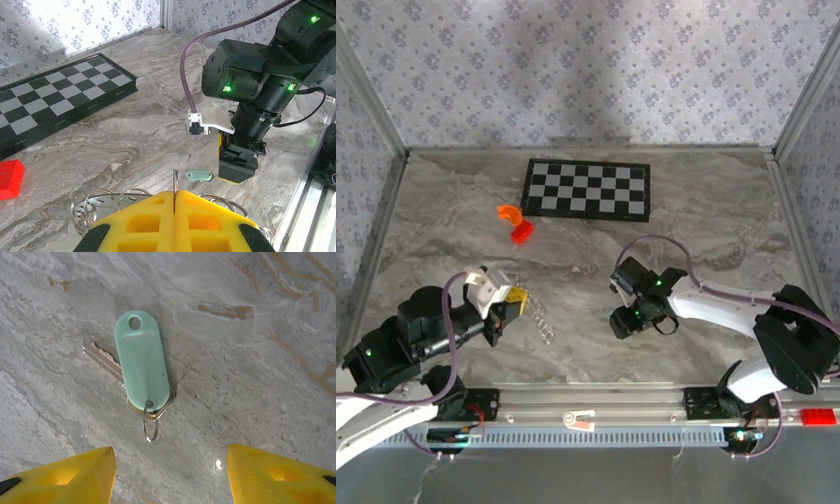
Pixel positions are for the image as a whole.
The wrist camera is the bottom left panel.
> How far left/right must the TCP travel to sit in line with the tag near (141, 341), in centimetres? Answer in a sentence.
The lateral move that lines the hand up with the tag near (141, 341) is 1.4 cm left.
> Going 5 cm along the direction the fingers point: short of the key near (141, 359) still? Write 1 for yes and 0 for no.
0
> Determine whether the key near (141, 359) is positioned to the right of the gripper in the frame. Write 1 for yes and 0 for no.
0
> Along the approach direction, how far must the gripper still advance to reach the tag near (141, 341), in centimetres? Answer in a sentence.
Along where the gripper points, the separation between its tips and the tag near (141, 341) is 2.8 cm.
